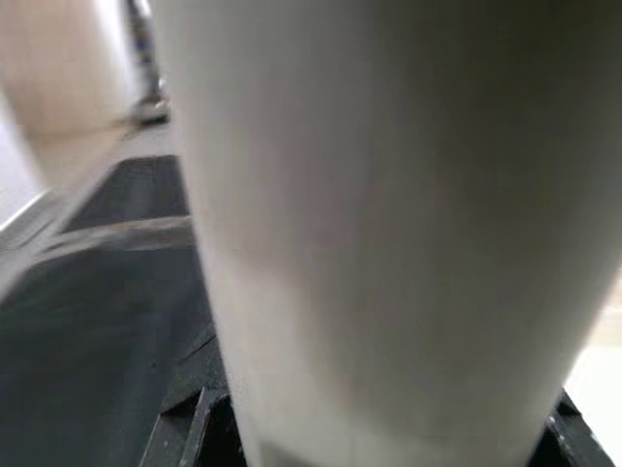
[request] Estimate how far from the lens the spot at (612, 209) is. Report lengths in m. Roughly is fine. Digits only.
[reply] 0.04
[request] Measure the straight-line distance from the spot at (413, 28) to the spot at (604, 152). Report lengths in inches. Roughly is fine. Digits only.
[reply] 1
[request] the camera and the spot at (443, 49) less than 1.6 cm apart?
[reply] No
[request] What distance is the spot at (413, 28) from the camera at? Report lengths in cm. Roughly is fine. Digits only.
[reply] 3
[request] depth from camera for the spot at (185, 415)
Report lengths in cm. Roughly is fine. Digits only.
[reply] 6
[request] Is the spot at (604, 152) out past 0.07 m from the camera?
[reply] No
